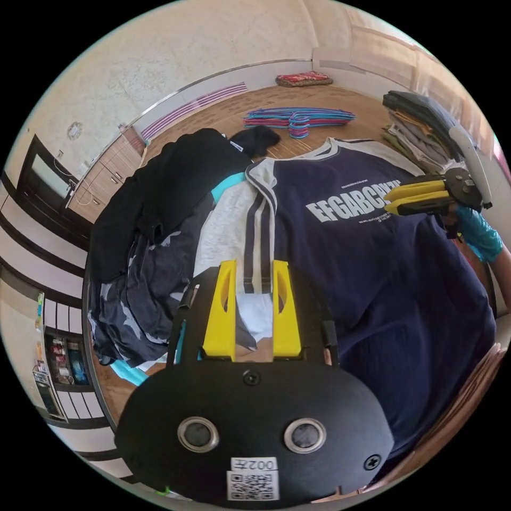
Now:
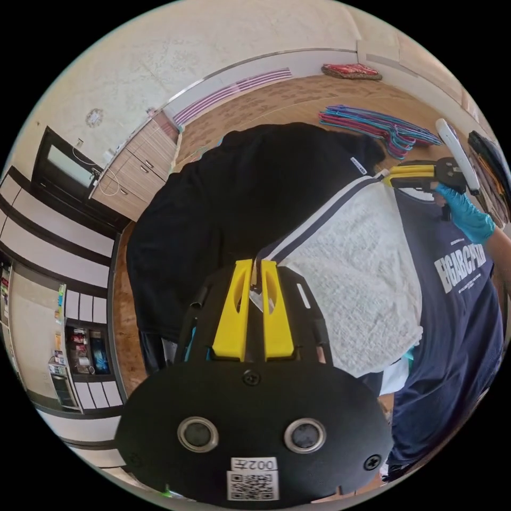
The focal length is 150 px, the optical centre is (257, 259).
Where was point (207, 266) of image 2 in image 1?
[129, 227]
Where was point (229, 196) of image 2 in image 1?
[150, 185]
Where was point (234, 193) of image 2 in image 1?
[153, 183]
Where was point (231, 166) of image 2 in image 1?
[157, 167]
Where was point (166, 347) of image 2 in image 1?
[102, 290]
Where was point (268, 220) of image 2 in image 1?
[165, 193]
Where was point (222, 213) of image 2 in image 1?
[145, 196]
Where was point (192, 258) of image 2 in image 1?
[124, 226]
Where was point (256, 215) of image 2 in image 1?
[160, 192]
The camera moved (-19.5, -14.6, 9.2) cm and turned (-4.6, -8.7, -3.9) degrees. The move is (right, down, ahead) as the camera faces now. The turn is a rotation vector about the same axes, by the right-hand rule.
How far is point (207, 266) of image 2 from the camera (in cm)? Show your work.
Same point in image 1: (129, 227)
Lens distortion: too large to triangulate
Depth by eye ≈ 25.4 cm
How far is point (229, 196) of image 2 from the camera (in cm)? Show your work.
Same point in image 1: (150, 185)
Lens distortion: too large to triangulate
Depth by eye ≈ 29.1 cm
